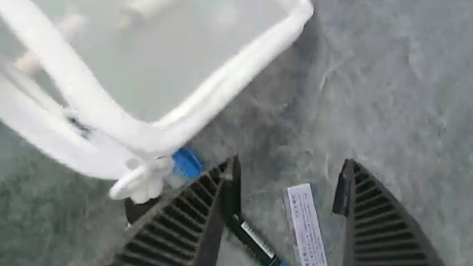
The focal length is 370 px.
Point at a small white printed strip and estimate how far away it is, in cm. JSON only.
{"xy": [305, 233], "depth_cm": 24.8}
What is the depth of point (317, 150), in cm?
26.8
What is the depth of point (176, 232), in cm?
9.7
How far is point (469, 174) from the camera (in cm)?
28.5
